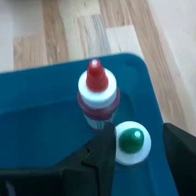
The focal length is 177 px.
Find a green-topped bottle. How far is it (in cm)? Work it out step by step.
Position in the image: (132, 140)
Edges: (133, 121), (133, 164)
Size in the image = 164 - 121 = 43 px
Physical size ≈ 2.6 cm
Depth = focal length × physical size / size in the image = 177 × 2.6 / 43 = 10.7 cm
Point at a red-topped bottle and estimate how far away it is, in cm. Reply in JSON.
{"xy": [96, 92], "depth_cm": 12.0}
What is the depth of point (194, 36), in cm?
27.2
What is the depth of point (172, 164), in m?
0.090
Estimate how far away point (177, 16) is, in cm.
28.5
